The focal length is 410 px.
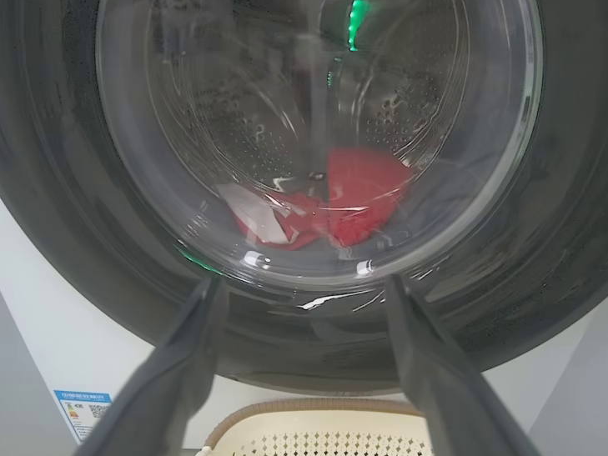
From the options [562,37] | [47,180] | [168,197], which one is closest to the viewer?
[562,37]

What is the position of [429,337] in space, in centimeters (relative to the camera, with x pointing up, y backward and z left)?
(-2.2, -8.1, -2.5)

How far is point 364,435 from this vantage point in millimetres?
472

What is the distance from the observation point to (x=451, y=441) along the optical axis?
0.208ft

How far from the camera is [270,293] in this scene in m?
0.378

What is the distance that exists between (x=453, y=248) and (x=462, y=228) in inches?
0.75

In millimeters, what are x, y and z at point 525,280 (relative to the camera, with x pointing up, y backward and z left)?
(-43, -328, -181)

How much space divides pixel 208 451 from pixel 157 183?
27.3 cm

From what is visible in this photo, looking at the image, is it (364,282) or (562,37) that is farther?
(364,282)

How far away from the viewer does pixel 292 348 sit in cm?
37.9

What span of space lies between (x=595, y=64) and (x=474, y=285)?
0.590ft

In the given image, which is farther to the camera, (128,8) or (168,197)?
(168,197)

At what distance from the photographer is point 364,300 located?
1.223 feet

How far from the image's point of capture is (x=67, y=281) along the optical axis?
35.5cm

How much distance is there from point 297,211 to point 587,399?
1.959ft

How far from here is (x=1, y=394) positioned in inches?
24.64

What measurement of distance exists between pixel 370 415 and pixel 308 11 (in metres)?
0.416

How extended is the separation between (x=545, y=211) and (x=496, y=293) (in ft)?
0.254

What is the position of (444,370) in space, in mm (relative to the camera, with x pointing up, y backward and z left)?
(-26, -72, -25)

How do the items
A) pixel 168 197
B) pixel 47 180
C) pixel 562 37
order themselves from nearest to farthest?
1. pixel 562 37
2. pixel 47 180
3. pixel 168 197

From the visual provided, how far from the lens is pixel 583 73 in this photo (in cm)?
26.1

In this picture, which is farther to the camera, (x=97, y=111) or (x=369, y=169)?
(x=369, y=169)

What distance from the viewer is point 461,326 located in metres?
0.349
